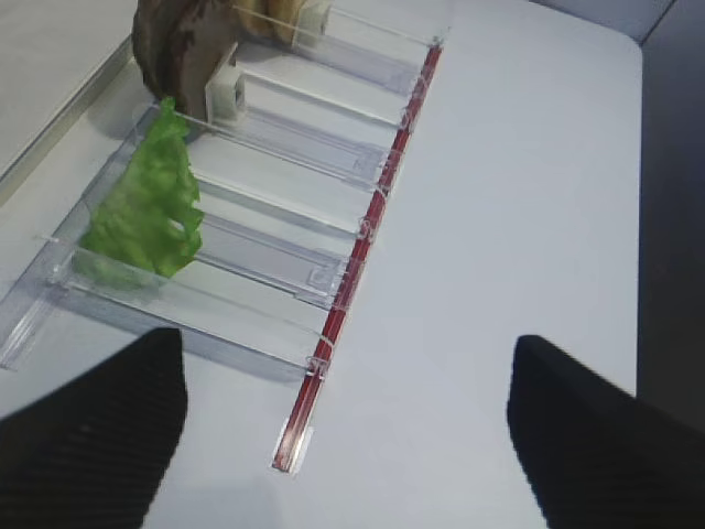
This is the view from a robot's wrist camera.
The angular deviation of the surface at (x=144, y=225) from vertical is 28°.
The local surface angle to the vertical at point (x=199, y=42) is 7°.
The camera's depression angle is 59°.
